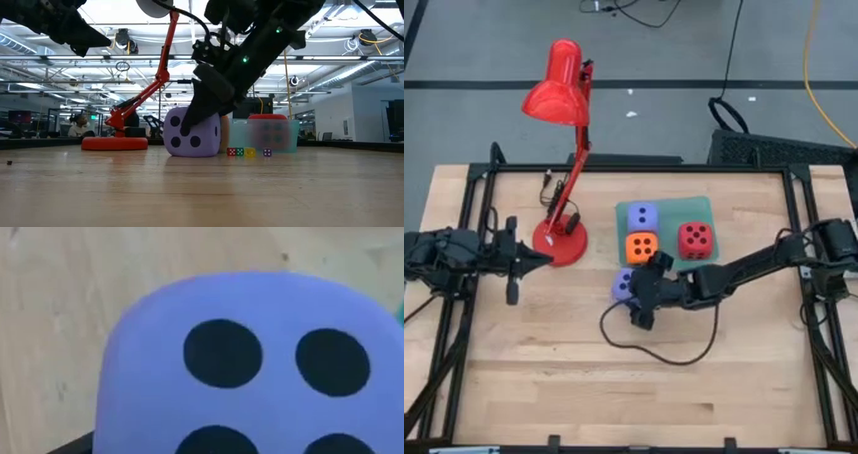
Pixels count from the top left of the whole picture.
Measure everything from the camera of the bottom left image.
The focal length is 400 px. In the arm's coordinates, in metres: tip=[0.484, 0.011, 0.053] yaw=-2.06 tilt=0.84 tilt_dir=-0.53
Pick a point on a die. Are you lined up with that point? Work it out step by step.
Die: at (269, 443)
Where the gripper would land if it went straight down: (261, 446)
Error right in the image ≈ -0.002 m
Error up in the image ≈ -0.008 m
Image right, in the arm's axes = (cos(yaw), sin(yaw)) = (cos(-2.06), sin(-2.06)) = (-0.470, -0.883)
Image up, in the arm's axes = (-sin(yaw), cos(yaw)) = (0.883, -0.470)
Move = error right × image right + error up × image up = -0.002 × (-0.470, -0.883) + (-0.008) × (0.883, -0.470) = (-0.006, 0.006) m
Goal = tip + move = (0.484, 0.011) + (-0.006, 0.006) = (0.478, 0.017) m
Distance to move = √((-0.006)² + 0.006²) = 0.008 m
Lined up (within 0.02 m)? 0.008 < 0.02, so yes
